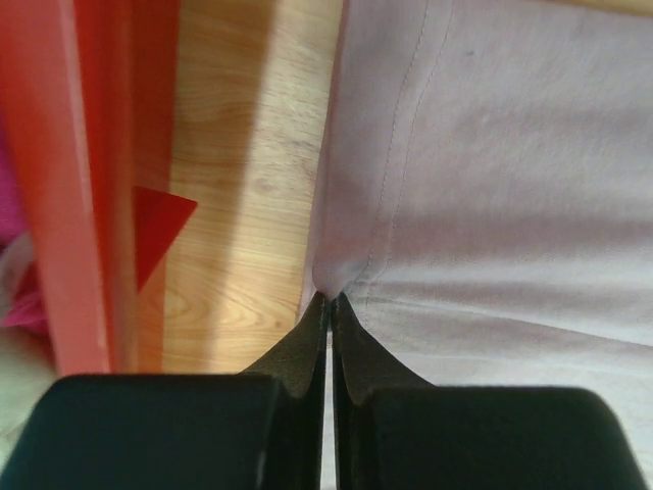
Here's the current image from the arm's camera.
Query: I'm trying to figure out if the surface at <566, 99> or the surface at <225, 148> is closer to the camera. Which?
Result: surface at <566, 99>
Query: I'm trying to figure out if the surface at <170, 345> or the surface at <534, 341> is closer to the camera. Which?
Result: surface at <534, 341>
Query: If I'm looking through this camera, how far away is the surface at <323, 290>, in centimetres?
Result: 15.6
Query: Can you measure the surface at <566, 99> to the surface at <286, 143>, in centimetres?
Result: 8.9
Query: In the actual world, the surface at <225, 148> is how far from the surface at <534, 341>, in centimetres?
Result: 14.7
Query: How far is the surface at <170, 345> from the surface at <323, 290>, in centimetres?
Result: 10.5
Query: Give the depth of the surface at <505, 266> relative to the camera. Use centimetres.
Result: 14.6
